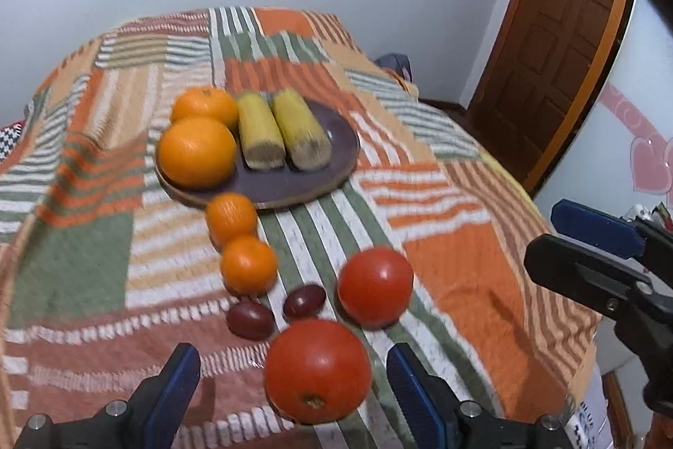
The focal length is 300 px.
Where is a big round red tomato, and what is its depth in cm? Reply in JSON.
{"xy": [317, 373], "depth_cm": 11.6}
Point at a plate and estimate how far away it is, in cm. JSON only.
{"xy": [287, 186], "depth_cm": 23.8}
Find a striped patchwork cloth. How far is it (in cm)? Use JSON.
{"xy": [65, 273], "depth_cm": 17.8}
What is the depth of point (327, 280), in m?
0.191
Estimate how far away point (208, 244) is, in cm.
20.3
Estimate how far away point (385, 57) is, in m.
1.197
